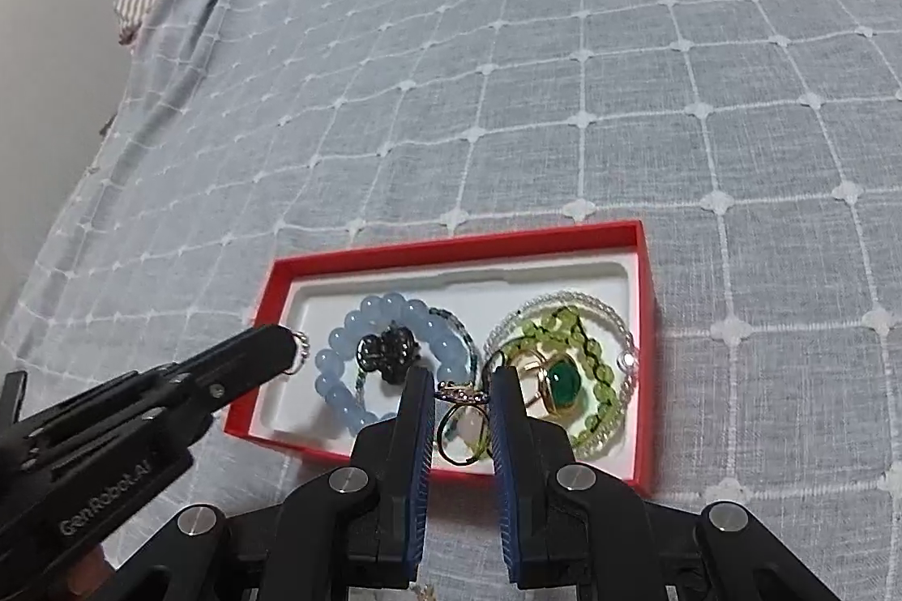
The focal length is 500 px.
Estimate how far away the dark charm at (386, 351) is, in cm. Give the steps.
Real size ≈ 2.2 cm
Edges: (373, 371), (404, 327)
Size in the image = sqrt((404 - 373)^2 + (371 - 327)^2) = 54 px
Depth = focal length * real size / size in the image = 500 * 2.2 / 54 = 20.4 cm
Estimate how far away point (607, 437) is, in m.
0.152
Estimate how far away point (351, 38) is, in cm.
52.0
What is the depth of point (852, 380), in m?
0.153
